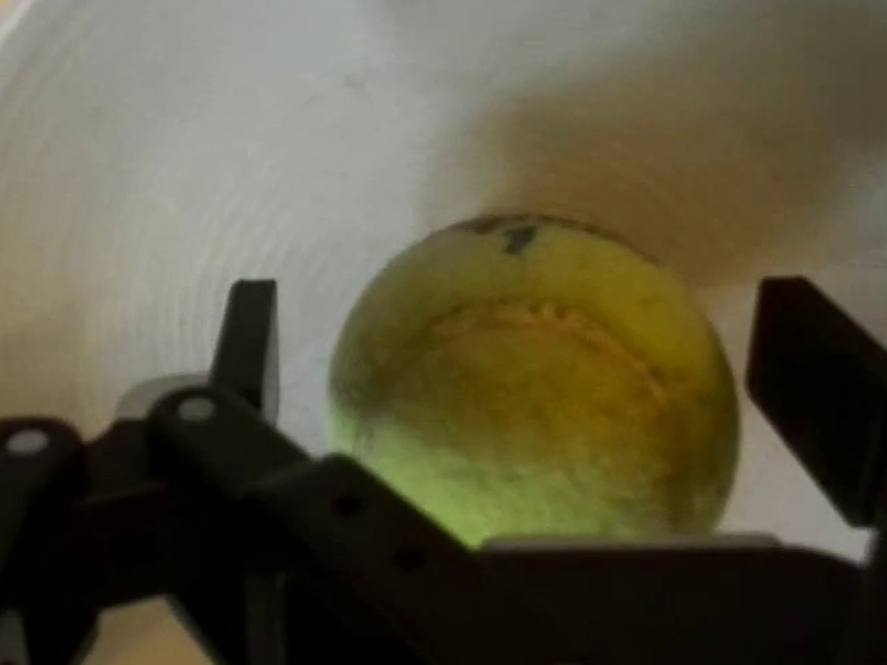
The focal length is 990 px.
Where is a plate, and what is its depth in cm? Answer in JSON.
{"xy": [224, 111], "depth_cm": 17.4}
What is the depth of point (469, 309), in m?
0.142
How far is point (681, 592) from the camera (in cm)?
9.0
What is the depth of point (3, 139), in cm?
16.4
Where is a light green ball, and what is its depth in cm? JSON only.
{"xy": [533, 381], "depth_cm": 13.2}
